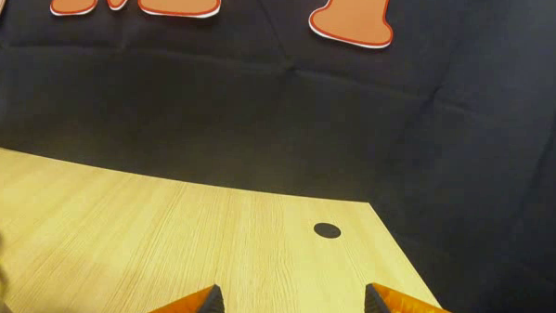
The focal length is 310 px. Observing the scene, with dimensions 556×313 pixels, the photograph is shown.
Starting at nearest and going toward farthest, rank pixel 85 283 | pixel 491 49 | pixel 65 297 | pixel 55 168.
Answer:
1. pixel 65 297
2. pixel 85 283
3. pixel 491 49
4. pixel 55 168

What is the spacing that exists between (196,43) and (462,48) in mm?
537

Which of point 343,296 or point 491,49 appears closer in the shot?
point 343,296

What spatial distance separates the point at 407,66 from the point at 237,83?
335 millimetres

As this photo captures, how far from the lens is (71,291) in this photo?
0.950 ft

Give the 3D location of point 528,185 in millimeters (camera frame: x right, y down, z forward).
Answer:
(509, 64, 447)

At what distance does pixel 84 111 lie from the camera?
54.1 cm

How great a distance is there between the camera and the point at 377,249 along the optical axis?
50.6 cm

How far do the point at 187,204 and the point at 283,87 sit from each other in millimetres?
317

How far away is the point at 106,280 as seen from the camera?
331mm

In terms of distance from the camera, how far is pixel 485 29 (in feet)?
1.575

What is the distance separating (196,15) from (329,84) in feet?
0.933

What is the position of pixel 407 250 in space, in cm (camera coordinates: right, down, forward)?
(31.9, 26.4, 65.9)

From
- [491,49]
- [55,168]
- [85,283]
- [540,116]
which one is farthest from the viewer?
[55,168]

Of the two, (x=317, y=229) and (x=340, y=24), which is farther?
(x=317, y=229)

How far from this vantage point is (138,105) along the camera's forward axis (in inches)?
21.40

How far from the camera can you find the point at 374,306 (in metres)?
0.125

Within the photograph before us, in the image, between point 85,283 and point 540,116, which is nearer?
point 85,283

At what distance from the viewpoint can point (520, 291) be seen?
1.394 ft

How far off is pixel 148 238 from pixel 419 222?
0.582 metres

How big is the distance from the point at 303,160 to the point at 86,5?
1.908ft

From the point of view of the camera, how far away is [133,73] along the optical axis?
0.506 meters

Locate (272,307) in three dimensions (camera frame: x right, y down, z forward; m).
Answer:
(-0.009, 0.224, 0.345)
